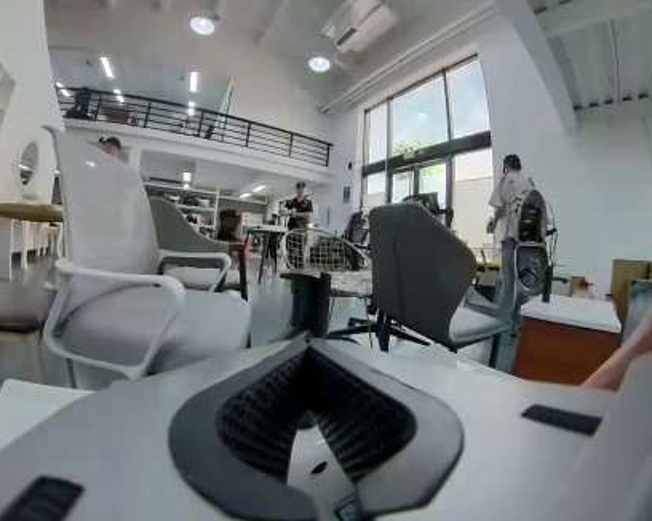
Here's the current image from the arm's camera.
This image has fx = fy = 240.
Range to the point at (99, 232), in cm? The camera is separated from the point at (99, 232) by 45.8 cm.
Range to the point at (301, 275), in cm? The camera is separated from the point at (301, 275) by 24.7 cm.
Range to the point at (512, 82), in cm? The camera is separated from the point at (512, 82) by 237.8 cm.
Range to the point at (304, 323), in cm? The camera is separated from the point at (304, 323) by 24.6 cm.
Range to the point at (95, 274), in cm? The camera is separated from the point at (95, 274) by 31.7 cm.
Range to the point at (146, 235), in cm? The camera is separated from the point at (146, 235) by 72.3 cm.
